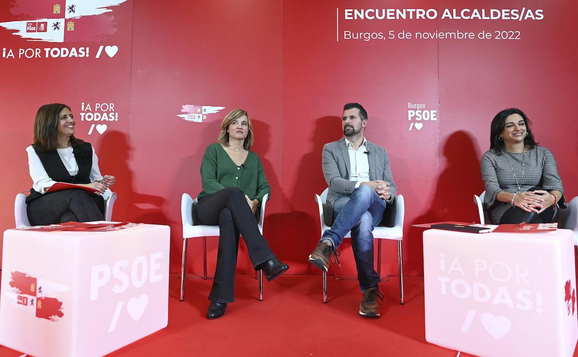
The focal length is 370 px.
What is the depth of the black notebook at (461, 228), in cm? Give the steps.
Edge pixels: (430, 226), (492, 230)
True span ≈ 26.8 cm
Span in the image = sqrt((492 - 430)^2 + (230 - 226)^2) = 62 px
Distance from the camera = focal length * true span / span in the image = 370 * 26.8 / 62 = 159.9 cm
